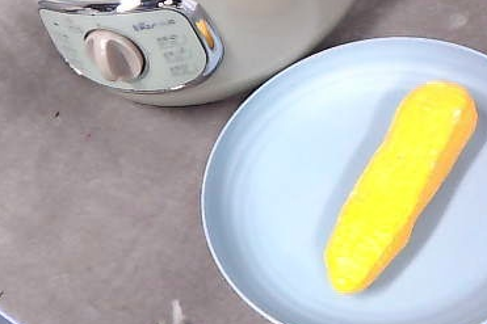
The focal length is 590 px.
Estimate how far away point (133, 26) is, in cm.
34.2
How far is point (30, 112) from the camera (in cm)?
49.6
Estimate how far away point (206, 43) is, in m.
0.350
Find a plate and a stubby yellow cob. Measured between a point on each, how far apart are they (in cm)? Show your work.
Plate: pixel (290, 154), depth ≈ 38.5 cm
Stubby yellow cob: pixel (433, 123), depth ≈ 32.0 cm
Gap in the image plane ≈ 6.5 cm
Depth gap = 38.5 − 32.0 = 6.5 cm
Total distance = √(gap in the image plane² + depth gap²) = √(6.5² + 6.5²) = 9.2 cm
